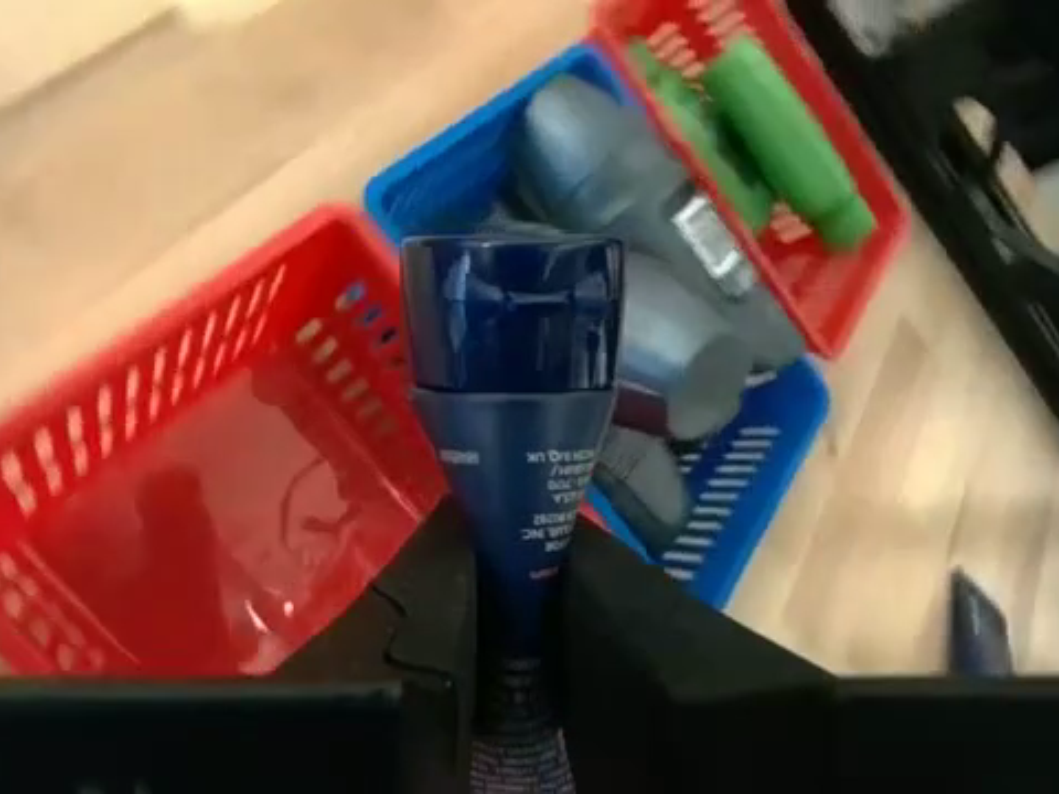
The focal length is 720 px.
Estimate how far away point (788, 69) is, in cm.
30.1
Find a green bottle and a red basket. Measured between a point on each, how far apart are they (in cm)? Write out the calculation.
Green bottle: pixel (760, 106), depth ≈ 28.5 cm
Red basket: pixel (824, 283), depth ≈ 29.6 cm
Difference in the image plane ≈ 7.6 cm
Depth difference = 29.6 - 28.5 = 1.1 cm
Distance = √(difference in the image plane² + depth difference²) = √(7.6² + 1.1²) = 7.7 cm
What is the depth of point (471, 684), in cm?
7.4
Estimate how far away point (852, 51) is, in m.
0.41
